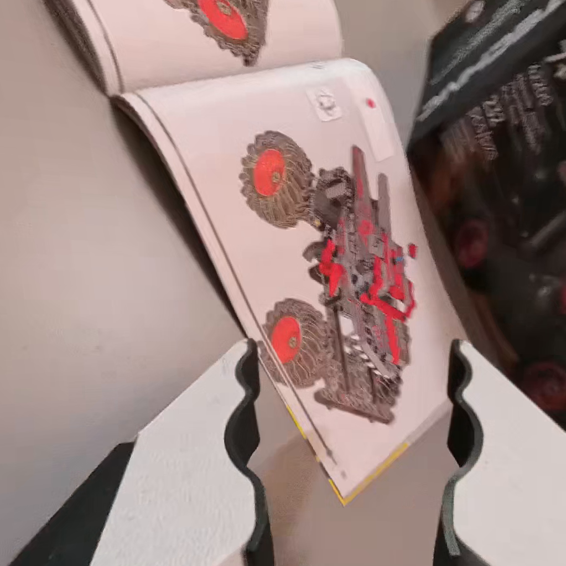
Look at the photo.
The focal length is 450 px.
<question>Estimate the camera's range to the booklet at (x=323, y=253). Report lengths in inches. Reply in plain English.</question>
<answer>Seen from the camera, the booklet at (x=323, y=253) lies at a depth of 8.7 in.</answer>
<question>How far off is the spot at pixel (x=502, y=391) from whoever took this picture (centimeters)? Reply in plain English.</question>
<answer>The distance between the lens and the spot at pixel (x=502, y=391) is 9.5 cm.</answer>
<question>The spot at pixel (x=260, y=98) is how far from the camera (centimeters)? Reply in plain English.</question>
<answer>Seen from the camera, the spot at pixel (x=260, y=98) lies at a depth of 21.8 cm.</answer>
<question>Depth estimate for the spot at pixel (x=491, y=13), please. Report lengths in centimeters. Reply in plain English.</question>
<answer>The spot at pixel (x=491, y=13) has a depth from the camera of 26.1 cm.</answer>
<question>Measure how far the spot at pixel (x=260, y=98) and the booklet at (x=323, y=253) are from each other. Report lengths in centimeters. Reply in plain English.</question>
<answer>The segment joining the spot at pixel (x=260, y=98) and the booklet at (x=323, y=253) has a length of 6.9 cm.</answer>
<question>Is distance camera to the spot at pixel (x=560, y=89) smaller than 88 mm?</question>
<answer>nope</answer>
